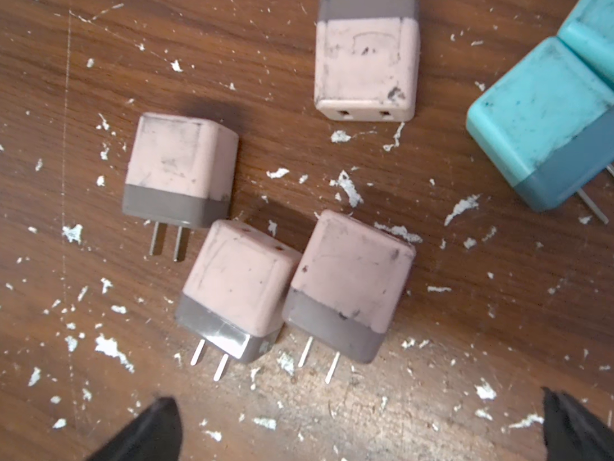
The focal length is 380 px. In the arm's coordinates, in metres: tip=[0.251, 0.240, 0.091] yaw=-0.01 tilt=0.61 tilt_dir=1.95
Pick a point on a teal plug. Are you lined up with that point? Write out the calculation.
Teal plug: pixel (551, 123)
Spot straight below the gripper: (390, 345)
Gap right in the picture ≈ 0.060 m
Gap up in the picture ≈ 0.082 m
Picture right, in the arm's axes = (cos(yaw), sin(yaw)) = (cos(-0.01), sin(-0.01)) = (1.000, -0.010)
Picture up, in the arm's axes = (-sin(yaw), cos(yaw)) = (0.010, 1.000)
Move = gap right × picture right + gap up × picture up = 0.060 × (1.000, -0.010) + 0.082 × (0.010, 1.000) = (0.061, 0.081) m
Target = tip + move = (0.251, 0.240) + (0.061, 0.081) = (0.312, 0.321) m
Distance to move = √(0.061² + 0.081²) = 0.101 m
Lined up (within 0.02 m)? 0.101 ≥ 0.02, so no
